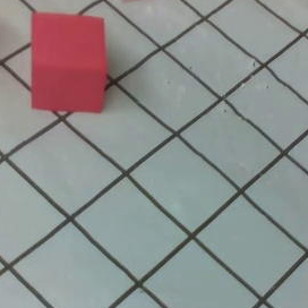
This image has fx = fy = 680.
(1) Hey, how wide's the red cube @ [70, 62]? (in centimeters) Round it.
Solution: Around 4 cm
